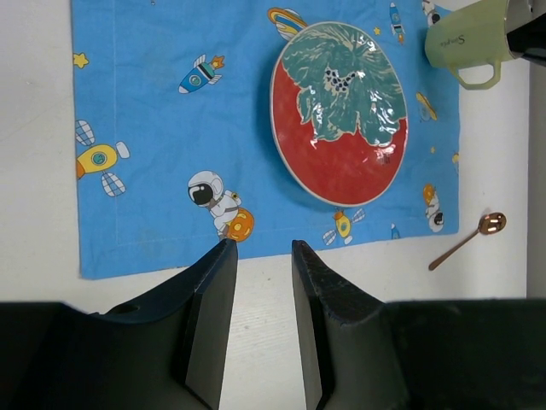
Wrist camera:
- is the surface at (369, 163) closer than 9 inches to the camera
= No
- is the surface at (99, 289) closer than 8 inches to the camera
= No
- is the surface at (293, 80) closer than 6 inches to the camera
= No
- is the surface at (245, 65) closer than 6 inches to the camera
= No
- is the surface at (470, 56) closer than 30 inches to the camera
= Yes
